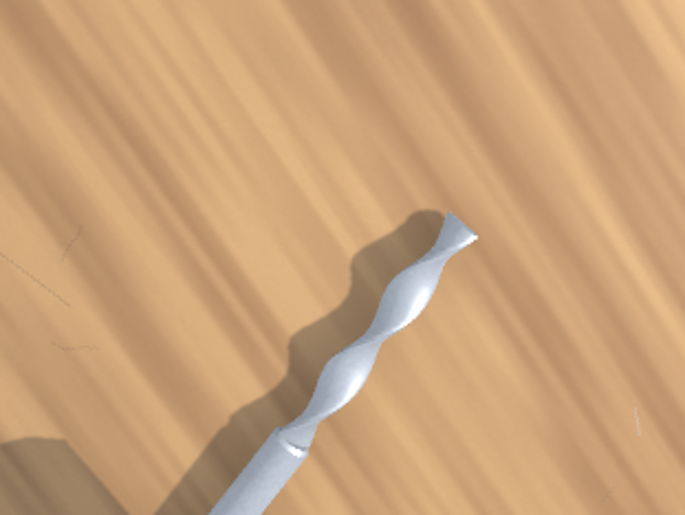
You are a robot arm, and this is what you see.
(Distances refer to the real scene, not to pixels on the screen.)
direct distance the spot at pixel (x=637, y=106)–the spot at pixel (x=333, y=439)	3 inches
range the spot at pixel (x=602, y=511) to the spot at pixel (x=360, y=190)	3 inches
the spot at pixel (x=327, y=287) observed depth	6 inches
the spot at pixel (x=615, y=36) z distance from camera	6 inches
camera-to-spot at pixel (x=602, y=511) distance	7 inches
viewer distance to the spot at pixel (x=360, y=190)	6 inches
